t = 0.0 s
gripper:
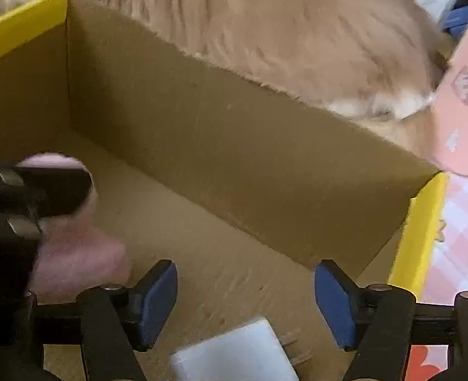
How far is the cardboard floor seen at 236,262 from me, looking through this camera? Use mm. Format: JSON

{"estimate_mm": 260}

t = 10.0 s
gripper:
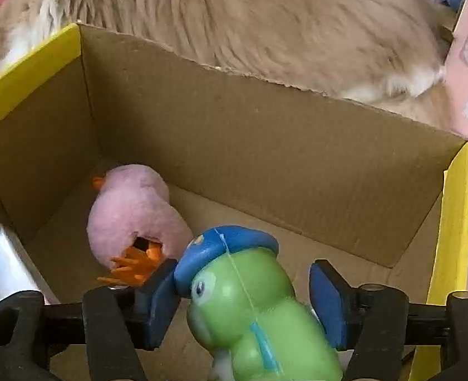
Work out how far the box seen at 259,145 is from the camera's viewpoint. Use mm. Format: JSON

{"estimate_mm": 233}

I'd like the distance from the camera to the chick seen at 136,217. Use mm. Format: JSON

{"estimate_mm": 219}

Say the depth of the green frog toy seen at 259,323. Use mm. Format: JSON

{"estimate_mm": 109}

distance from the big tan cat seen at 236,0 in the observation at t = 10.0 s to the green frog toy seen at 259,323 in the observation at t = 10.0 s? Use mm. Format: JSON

{"estimate_mm": 307}

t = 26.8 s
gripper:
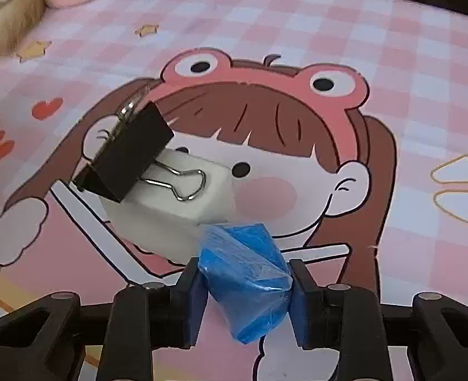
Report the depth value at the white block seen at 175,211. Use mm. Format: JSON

{"estimate_mm": 155}

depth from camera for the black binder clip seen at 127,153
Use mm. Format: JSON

{"estimate_mm": 161}

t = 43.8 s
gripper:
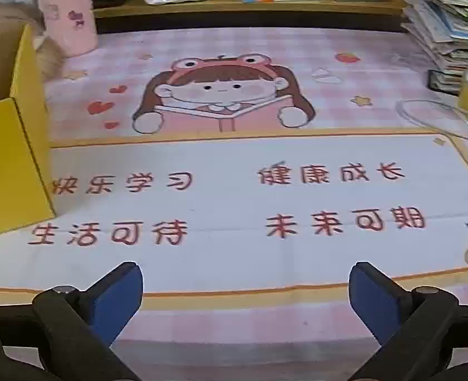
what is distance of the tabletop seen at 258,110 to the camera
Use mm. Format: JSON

{"estimate_mm": 468}

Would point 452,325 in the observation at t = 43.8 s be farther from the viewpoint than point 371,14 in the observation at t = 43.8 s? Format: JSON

{"estimate": false}

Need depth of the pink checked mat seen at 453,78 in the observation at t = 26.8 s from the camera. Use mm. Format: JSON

{"estimate_mm": 253}

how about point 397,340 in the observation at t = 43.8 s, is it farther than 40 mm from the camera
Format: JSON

{"estimate": true}

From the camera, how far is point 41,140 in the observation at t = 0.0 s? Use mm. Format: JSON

{"estimate_mm": 272}

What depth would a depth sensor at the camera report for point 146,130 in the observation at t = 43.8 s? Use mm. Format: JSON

{"estimate_mm": 442}

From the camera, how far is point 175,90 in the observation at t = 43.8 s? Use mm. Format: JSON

{"estimate_mm": 513}

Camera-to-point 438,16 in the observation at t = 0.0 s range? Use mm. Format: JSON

{"estimate_mm": 402}

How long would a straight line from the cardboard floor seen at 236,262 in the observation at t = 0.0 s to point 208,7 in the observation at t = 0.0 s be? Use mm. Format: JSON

{"estimate_mm": 213}

